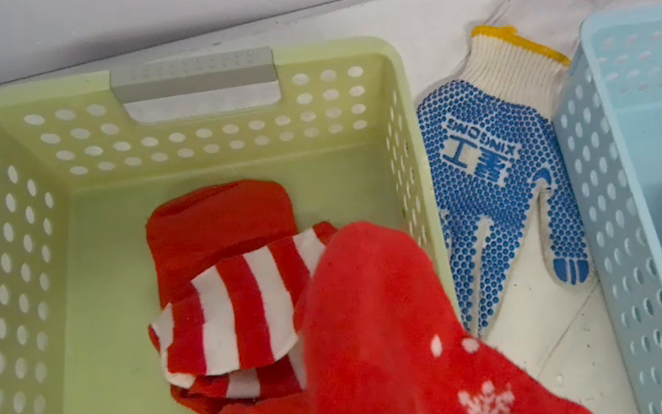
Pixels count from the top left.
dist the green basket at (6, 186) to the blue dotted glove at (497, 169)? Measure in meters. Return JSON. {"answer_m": 0.265}
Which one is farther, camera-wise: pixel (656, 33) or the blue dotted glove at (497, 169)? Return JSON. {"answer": "blue dotted glove at (497, 169)"}
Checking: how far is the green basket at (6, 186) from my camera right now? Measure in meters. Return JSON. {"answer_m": 0.311}
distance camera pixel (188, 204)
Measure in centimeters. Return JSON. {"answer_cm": 34.4}
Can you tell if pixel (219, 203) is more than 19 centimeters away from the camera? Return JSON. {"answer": true}
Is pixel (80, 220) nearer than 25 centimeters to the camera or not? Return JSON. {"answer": false}
